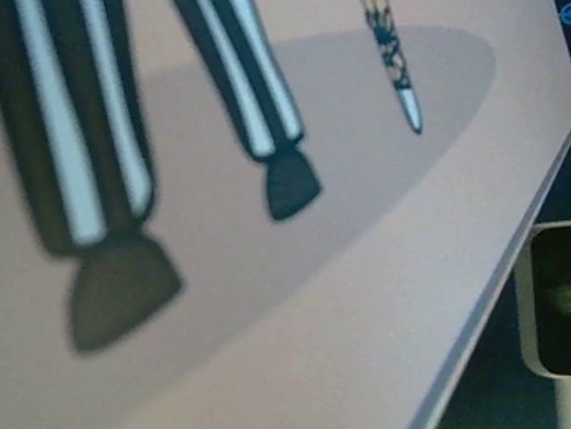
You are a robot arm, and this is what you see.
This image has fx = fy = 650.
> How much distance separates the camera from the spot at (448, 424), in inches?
27.1 inches
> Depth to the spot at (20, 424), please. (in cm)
3.1 centimetres
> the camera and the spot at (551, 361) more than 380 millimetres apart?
No
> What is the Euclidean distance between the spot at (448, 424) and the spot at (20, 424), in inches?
28.0 inches
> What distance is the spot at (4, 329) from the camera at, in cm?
3.2 centimetres
